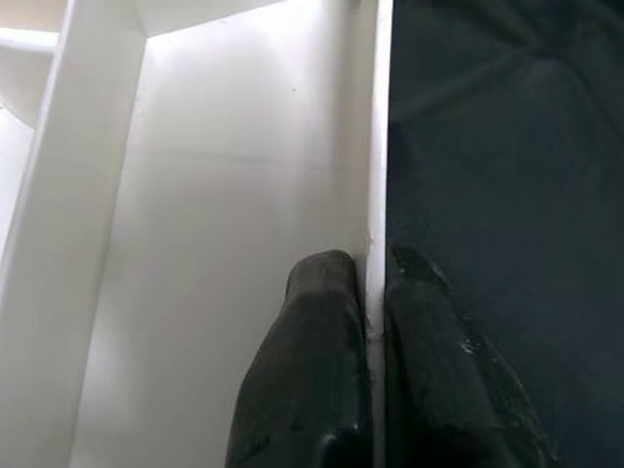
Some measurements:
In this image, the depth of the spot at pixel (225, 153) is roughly 6.6 in.
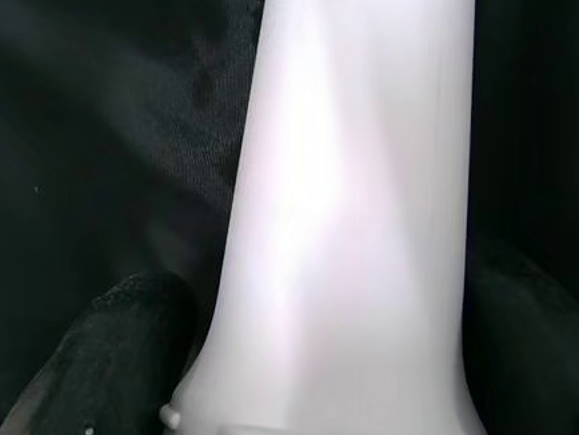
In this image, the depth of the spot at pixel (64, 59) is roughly 4.3 in.
